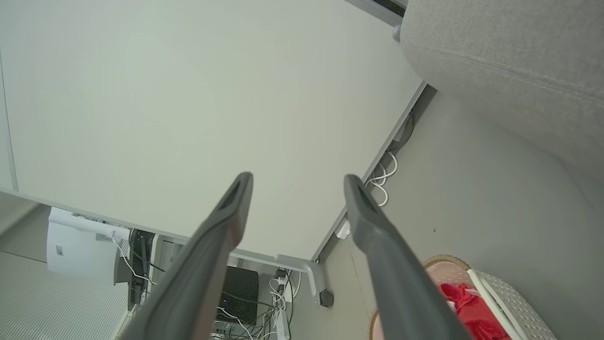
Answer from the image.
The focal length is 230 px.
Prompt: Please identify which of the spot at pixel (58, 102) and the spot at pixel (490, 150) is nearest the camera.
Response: the spot at pixel (490, 150)

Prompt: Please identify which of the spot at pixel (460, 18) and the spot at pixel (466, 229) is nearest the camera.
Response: the spot at pixel (460, 18)

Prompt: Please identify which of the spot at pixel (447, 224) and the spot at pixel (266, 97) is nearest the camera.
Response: the spot at pixel (447, 224)

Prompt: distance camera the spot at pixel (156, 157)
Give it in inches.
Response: 29.4 inches

